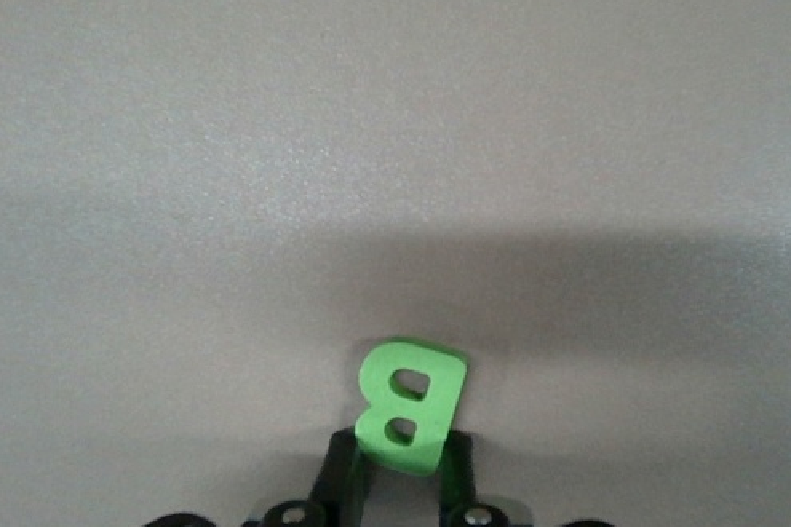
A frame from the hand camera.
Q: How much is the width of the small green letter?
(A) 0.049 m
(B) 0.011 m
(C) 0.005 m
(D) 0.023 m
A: D
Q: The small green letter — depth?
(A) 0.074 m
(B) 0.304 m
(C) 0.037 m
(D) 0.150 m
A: D
